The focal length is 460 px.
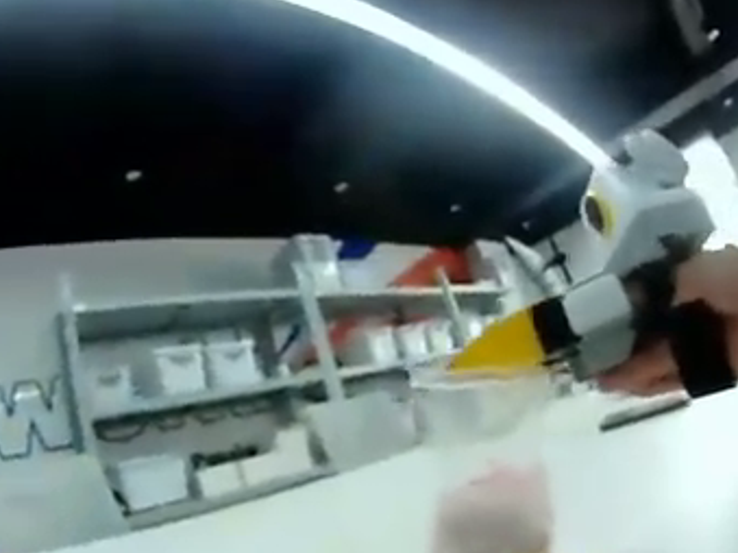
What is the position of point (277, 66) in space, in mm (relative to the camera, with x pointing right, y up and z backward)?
(-447, 1216, -2420)

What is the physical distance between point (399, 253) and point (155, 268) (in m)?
2.610

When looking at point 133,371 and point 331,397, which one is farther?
point 331,397

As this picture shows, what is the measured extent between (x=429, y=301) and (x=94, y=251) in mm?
2754

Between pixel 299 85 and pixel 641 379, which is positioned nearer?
pixel 641 379

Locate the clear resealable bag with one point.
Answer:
(493, 469)

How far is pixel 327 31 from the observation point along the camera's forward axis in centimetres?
235.2

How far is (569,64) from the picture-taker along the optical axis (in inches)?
123.94

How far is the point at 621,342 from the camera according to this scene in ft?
0.681

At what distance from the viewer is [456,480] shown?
199mm

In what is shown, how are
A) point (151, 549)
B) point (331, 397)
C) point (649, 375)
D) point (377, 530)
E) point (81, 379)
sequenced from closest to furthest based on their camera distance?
1. point (649, 375)
2. point (377, 530)
3. point (151, 549)
4. point (81, 379)
5. point (331, 397)

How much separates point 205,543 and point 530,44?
3.418 meters

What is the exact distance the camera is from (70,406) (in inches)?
88.19

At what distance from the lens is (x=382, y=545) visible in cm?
40.1

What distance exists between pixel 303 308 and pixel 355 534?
270.9 centimetres

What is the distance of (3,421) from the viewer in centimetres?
190.8

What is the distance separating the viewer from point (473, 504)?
0.633 feet

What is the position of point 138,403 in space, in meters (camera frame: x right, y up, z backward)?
(-1.141, -0.613, -2.029)
